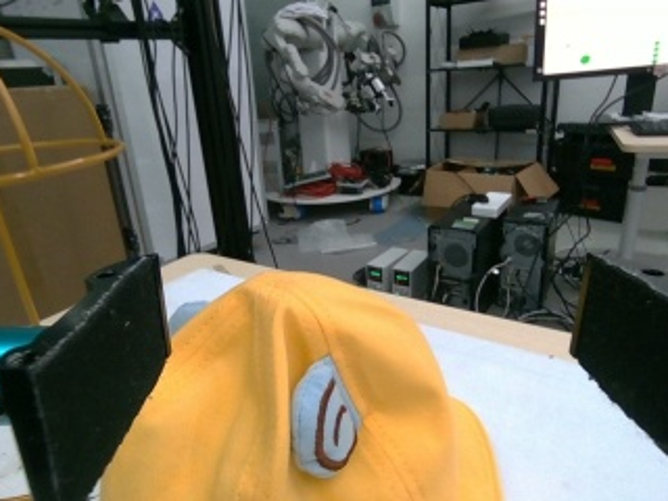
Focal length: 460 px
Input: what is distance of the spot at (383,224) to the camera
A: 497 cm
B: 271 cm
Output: B
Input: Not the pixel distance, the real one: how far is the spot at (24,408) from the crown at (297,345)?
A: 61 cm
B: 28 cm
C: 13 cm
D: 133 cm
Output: C
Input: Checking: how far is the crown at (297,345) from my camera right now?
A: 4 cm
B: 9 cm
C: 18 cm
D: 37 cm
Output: C
